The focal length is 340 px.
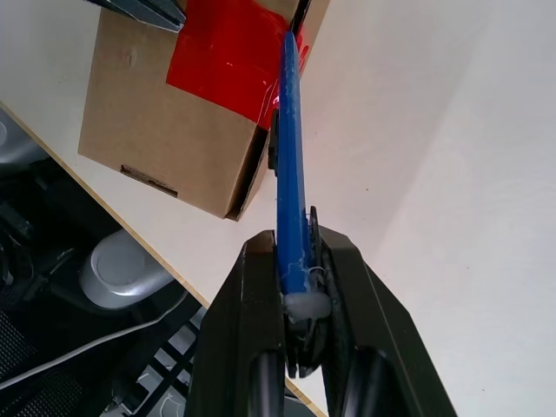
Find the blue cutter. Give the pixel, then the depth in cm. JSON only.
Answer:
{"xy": [290, 174], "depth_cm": 8.5}

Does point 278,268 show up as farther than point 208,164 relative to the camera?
No

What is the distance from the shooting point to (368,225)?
228 mm

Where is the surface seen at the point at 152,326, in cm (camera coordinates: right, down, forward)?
(-17.1, 17.1, 48.5)

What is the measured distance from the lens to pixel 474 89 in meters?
0.195

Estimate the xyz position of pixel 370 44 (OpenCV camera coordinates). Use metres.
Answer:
(0.058, -0.095, 0.202)

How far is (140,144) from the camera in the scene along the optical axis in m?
0.170

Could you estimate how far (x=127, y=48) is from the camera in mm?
158

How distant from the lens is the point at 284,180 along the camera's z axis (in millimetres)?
85

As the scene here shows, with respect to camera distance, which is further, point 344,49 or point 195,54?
point 344,49

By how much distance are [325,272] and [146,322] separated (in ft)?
1.396

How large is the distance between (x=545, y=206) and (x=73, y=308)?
44.6 cm

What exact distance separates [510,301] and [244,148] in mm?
202

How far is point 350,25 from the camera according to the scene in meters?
0.202

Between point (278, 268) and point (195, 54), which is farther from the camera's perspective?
point (195, 54)

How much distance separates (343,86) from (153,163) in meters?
0.122

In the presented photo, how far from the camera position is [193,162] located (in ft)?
0.541

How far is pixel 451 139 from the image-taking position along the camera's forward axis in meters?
0.205
